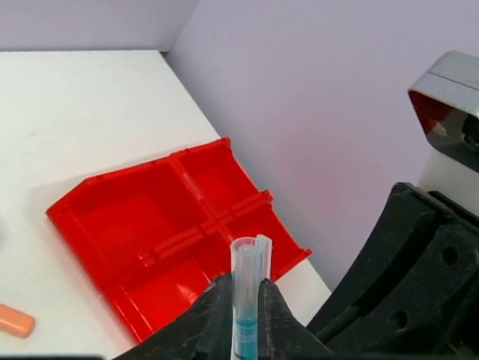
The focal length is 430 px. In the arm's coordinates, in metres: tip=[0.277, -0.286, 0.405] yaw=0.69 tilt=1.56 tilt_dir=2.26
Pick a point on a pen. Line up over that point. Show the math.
Pen: at (246, 336)
Where the gripper would land: (244, 290)
Gap right in the picture ≈ 0.011 m
Gap up in the picture ≈ -0.009 m
Picture right, in the arm's axes = (cos(yaw), sin(yaw)) = (cos(0.69), sin(0.69)) = (0.771, 0.637)
Picture up, in the arm's axes = (-sin(yaw), cos(yaw)) = (-0.637, 0.771)
Move = gap right * picture right + gap up * picture up = 0.011 * (0.771, 0.637) + (-0.009) * (-0.637, 0.771) = (0.014, 0.000) m
Target = tip + move = (0.277, -0.286) + (0.014, 0.000) = (0.291, -0.286) m
Distance to move = sqrt(0.014^2 + 0.000^2) = 0.014 m
Lined up to begin with (within 0.02 m)? 0.014 < 0.02, so yes
